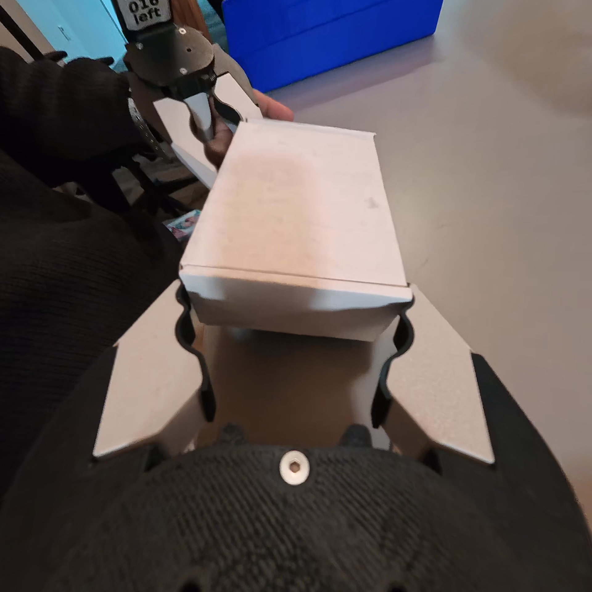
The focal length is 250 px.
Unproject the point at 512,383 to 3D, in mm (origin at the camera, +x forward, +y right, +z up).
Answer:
(140, 121, -49)

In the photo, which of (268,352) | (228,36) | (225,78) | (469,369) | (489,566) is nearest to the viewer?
(489,566)

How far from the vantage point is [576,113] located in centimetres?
22.2

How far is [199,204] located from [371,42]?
52.67 inches

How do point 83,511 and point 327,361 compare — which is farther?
point 327,361

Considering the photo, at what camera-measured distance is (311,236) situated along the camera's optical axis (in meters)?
0.124

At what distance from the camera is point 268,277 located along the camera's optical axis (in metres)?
0.108

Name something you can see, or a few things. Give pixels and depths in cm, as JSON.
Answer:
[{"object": "blue bin", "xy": [320, 35], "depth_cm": 32.6}]

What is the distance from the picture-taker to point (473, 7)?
358mm

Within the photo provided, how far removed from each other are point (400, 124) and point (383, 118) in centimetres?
2.4

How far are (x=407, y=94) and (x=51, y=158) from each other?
0.448 meters

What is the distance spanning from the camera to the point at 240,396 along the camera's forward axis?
6.70 inches

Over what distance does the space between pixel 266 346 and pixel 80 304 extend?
17.0 centimetres

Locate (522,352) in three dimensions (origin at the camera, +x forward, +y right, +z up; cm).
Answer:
(14.5, 13.3, -3.3)

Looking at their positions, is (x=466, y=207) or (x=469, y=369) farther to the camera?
(x=466, y=207)

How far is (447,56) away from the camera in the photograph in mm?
313

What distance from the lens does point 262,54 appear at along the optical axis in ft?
1.100

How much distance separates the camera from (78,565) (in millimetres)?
38
